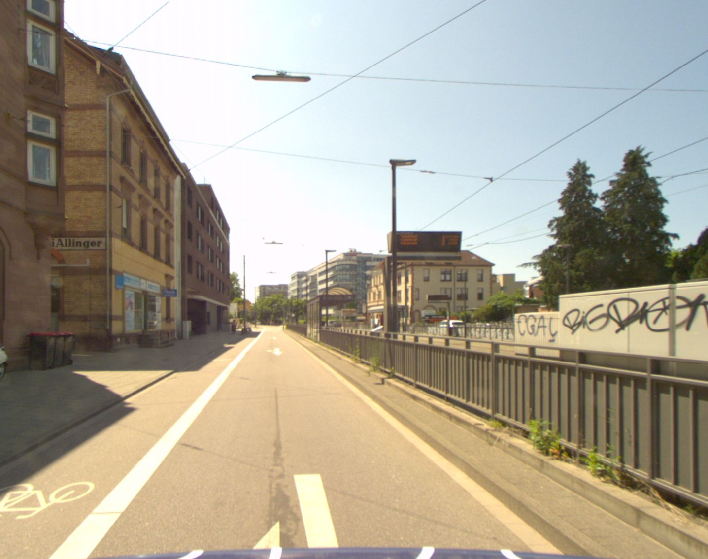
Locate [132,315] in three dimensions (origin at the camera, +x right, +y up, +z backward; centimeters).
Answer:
(-1130, -180, -2103)

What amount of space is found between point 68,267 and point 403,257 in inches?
624

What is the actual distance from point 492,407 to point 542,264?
44688 millimetres

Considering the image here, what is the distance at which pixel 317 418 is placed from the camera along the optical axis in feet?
23.6

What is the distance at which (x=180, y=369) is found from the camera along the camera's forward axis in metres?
14.3

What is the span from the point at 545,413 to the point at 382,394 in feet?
15.8

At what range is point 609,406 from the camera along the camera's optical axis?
3584 millimetres

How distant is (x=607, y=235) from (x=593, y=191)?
4070mm

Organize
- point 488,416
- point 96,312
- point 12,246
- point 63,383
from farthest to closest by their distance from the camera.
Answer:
point 96,312 → point 12,246 → point 63,383 → point 488,416

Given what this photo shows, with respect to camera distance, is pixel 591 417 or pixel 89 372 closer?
pixel 591 417

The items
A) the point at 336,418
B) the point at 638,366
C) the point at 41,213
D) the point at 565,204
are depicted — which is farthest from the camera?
the point at 565,204

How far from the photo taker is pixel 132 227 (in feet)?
71.1

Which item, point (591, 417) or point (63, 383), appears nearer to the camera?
point (591, 417)

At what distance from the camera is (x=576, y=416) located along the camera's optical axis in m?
4.01

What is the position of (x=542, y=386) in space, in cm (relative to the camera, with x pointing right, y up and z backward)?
(166, -101, -440)

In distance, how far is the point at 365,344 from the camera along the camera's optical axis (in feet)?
40.0

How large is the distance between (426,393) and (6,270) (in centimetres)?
1106

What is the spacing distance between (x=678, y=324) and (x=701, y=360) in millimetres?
251

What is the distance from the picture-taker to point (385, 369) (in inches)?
396

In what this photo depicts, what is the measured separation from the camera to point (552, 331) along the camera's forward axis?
4517mm

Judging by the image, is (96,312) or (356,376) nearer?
(356,376)

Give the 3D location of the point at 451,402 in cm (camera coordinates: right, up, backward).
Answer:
(129, -175, -648)

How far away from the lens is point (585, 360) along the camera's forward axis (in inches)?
156
